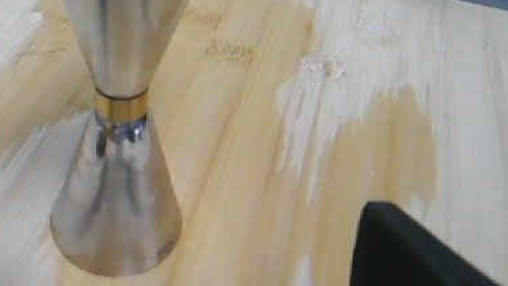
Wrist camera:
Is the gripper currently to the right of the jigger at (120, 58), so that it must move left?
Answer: Yes.
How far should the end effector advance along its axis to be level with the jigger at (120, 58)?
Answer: 0.046 m.
